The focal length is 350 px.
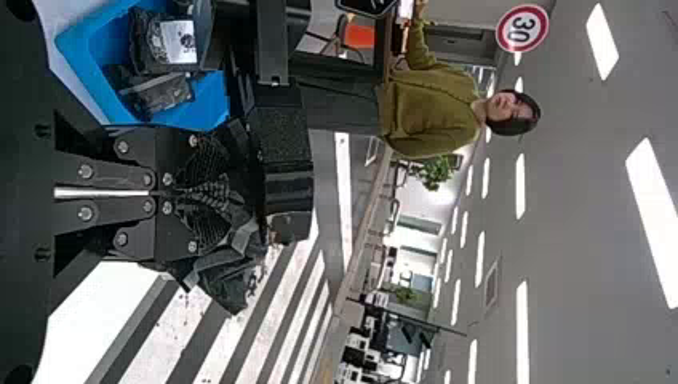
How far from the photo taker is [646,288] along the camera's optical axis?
2.350 metres

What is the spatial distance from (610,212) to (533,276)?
64.46 inches

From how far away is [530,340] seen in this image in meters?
4.033

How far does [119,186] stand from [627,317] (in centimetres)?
326.0

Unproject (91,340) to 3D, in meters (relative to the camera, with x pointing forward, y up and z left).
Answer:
(0.513, -0.223, 0.377)

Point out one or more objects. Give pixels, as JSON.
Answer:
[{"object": "packet", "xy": [227, 276]}]

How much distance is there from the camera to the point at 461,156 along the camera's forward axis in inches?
368.74

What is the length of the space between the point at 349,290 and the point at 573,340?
15.943 feet

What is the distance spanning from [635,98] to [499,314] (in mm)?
3613

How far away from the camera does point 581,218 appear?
11.404 feet

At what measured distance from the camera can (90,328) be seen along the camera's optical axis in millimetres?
507

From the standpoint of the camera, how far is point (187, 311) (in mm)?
2053

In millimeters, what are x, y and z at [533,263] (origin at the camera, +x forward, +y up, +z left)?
(4443, -938, -2431)

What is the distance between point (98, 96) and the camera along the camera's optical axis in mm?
408

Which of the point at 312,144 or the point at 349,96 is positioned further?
the point at 312,144

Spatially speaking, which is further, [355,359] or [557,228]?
[355,359]

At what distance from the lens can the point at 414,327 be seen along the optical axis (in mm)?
6684

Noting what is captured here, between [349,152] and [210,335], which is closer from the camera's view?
[210,335]
